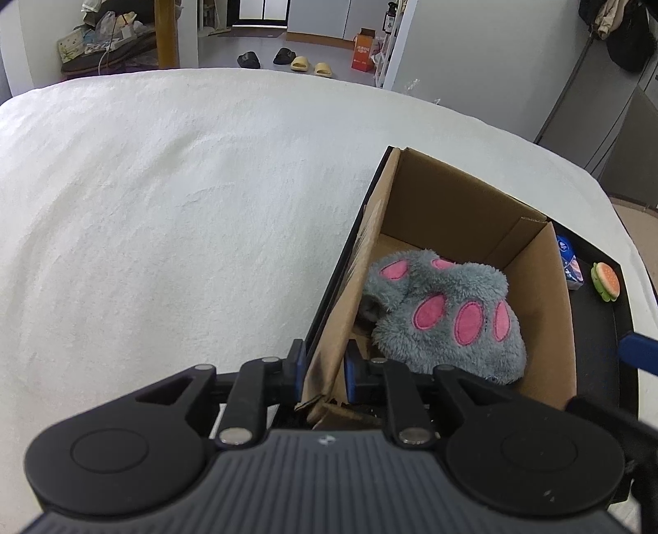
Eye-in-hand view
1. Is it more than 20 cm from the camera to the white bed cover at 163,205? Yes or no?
Yes
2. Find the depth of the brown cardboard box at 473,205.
Close to 22.7 cm.
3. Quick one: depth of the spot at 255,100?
The depth is 44.1 cm.
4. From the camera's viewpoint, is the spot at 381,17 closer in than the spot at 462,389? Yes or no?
No
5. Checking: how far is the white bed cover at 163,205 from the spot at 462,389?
Roughly 32.0 cm.
